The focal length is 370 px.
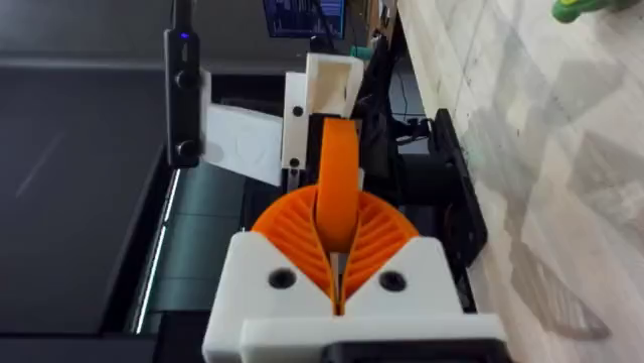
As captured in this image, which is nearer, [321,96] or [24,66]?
[321,96]

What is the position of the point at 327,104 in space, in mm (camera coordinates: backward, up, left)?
(-258, 50, -1)

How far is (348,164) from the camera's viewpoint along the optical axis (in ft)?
0.487

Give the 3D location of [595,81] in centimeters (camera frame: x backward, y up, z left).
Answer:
(-22.8, 5.9, -16.6)

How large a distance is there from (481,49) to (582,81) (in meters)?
0.169

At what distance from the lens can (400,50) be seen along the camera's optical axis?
147.0cm

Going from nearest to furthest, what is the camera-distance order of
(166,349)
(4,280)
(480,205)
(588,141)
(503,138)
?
1. (588,141)
2. (503,138)
3. (480,205)
4. (166,349)
5. (4,280)

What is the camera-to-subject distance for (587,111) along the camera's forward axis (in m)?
0.233

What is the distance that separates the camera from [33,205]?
228.1cm

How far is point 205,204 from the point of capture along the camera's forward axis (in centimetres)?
294.6

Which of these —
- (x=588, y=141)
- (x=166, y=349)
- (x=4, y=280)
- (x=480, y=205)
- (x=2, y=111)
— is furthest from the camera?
(x=2, y=111)

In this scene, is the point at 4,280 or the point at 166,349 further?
the point at 4,280

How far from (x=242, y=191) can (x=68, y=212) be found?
119.4 centimetres

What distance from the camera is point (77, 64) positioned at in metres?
2.933

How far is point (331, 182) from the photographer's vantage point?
145mm

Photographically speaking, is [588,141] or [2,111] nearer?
[588,141]

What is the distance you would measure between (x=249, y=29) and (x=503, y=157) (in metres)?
3.046

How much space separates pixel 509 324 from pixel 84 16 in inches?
127.63

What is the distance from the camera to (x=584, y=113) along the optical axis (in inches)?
9.28

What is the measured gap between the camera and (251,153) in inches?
13.37

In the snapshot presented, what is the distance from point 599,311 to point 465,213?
182mm

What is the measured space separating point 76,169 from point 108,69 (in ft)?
3.255

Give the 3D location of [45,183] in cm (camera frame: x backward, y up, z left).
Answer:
(-237.2, -4.3, 181.2)
